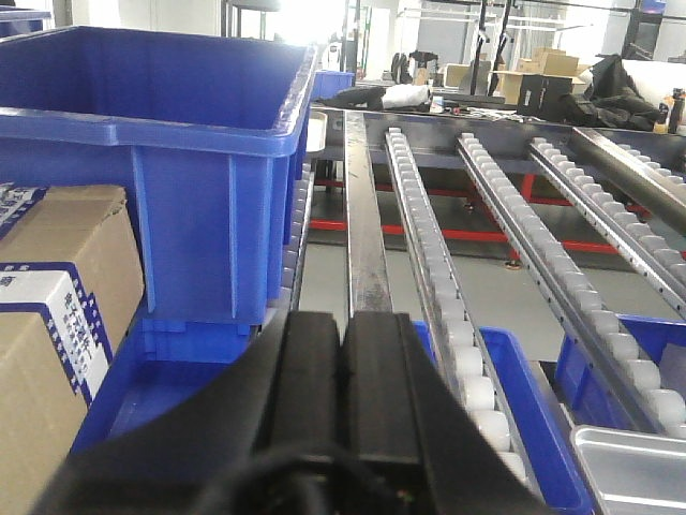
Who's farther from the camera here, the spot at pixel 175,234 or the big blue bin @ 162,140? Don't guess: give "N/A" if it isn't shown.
The spot at pixel 175,234 is more distant.

